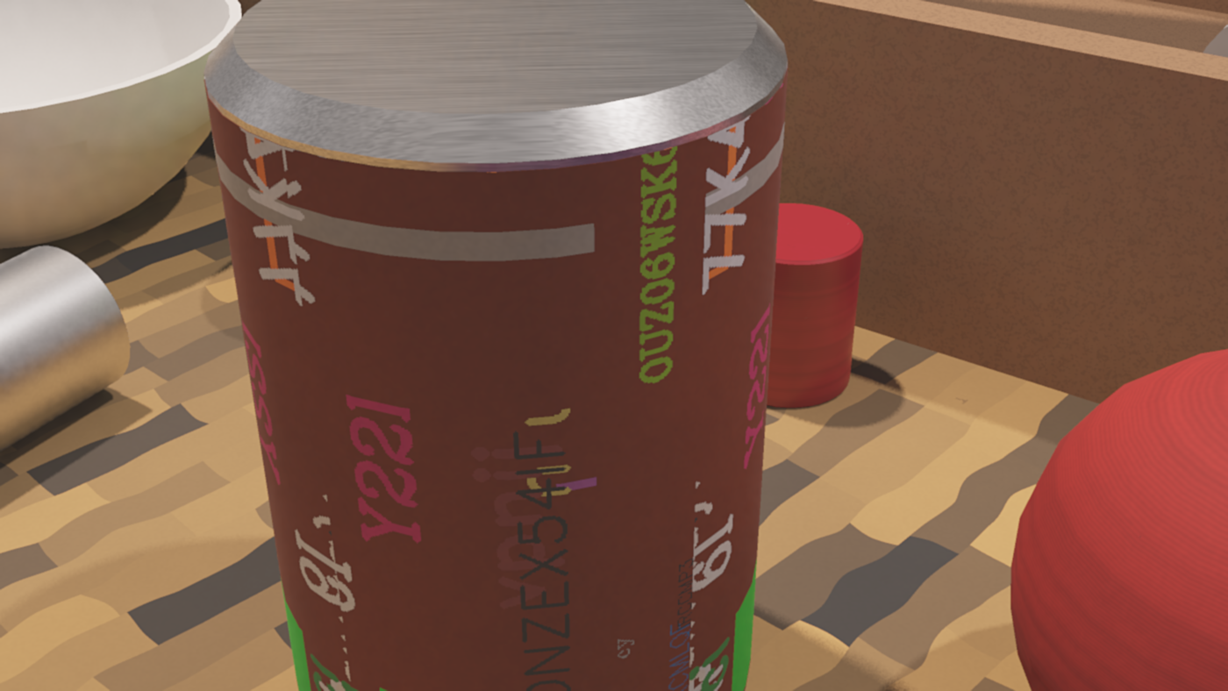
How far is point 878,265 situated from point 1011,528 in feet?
0.26

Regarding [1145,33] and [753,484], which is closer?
[753,484]

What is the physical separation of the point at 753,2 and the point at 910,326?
0.08 m

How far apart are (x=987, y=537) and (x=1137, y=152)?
0.267ft

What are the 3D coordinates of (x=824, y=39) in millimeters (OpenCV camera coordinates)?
(46, -66, 308)

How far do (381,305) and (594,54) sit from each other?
39mm

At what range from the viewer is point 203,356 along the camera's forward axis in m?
0.32

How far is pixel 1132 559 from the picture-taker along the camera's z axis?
0.586 feet

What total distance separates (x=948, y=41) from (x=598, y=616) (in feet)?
0.53

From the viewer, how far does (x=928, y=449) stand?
29.2cm

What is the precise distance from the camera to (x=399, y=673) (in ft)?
0.63

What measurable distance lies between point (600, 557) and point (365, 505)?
1.20 inches

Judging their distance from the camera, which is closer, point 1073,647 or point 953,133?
point 1073,647

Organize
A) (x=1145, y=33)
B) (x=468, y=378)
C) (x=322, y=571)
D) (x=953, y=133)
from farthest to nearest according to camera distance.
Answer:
(x=1145, y=33), (x=953, y=133), (x=322, y=571), (x=468, y=378)

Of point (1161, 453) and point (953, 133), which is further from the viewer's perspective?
point (953, 133)

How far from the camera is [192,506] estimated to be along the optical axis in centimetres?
27.5

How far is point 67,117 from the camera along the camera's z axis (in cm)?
32.8

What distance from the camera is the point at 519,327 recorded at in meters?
0.16

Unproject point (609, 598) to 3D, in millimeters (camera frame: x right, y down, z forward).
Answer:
(-1, 33, 186)

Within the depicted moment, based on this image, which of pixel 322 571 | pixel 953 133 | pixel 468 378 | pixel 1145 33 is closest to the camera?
pixel 468 378

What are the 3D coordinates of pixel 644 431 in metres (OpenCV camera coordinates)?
(0.004, 0.011, 0.175)

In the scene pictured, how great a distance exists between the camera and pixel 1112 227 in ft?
0.94

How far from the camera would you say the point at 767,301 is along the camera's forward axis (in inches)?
7.44
